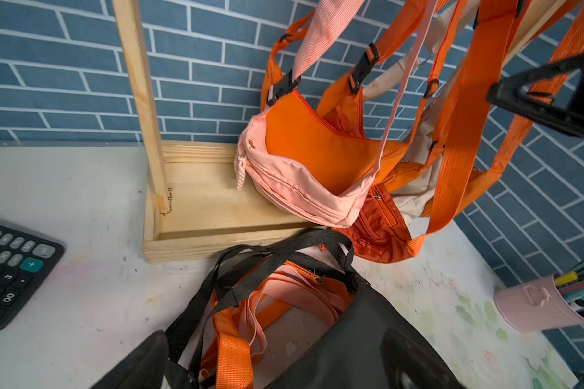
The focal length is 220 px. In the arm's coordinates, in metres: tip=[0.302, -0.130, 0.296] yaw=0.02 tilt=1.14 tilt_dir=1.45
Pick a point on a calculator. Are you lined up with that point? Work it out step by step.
Calculator: at (18, 274)
Spot straight below the gripper: (227, 362)
Error right in the image: about -0.284 m
Error up in the image: about 0.096 m
Image right, in the arm's axes = (cos(yaw), sin(yaw)) = (cos(0.02), sin(0.02)) = (1.000, 0.020)
Image up, in the arm's axes = (-sin(yaw), cos(yaw)) = (-0.020, 1.000)
Move = error right * image right + error up * image up = -0.284 * (1.000, 0.020) + 0.096 * (-0.020, 1.000) = (-0.286, 0.090) m
New position = tip + move = (0.302, -0.130) + (-0.286, 0.090) = (0.016, -0.040) m
Length of the move = sqrt((-0.286)^2 + 0.090^2) = 0.300 m
Lined up (within 0.02 m)? 0.300 >= 0.02, so no
